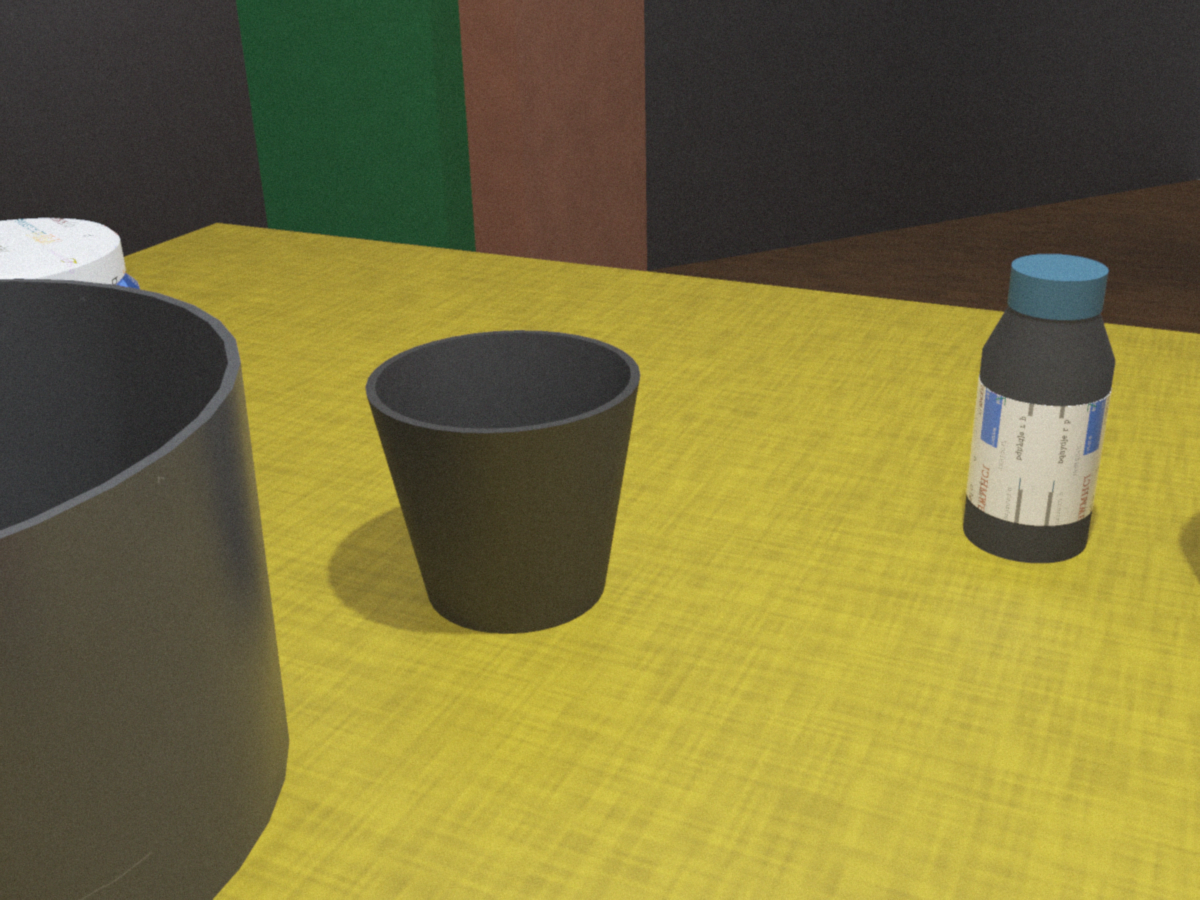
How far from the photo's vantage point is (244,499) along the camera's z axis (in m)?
0.30

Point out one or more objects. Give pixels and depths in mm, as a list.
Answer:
- bottle (1041, 413): 412 mm

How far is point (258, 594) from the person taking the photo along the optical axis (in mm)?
316

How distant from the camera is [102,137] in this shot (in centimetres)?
271.7

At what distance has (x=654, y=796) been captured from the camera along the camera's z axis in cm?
33.2

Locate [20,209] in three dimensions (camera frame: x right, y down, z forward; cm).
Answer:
(-124.5, -51.7, 270.2)

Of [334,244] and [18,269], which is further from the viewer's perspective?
[334,244]

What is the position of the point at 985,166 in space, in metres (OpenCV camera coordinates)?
(1.158, -0.852, 3.778)

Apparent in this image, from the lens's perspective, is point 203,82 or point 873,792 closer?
point 873,792

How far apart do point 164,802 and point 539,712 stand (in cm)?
11.7

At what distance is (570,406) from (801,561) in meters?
0.10

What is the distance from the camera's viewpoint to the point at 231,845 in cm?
30.7

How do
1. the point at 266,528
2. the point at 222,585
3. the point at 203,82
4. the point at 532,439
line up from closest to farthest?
the point at 222,585 → the point at 532,439 → the point at 266,528 → the point at 203,82

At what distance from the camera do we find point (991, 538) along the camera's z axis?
440 mm

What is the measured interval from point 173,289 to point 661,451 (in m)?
0.37

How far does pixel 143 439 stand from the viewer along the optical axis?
1.265 feet

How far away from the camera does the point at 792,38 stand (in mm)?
3338
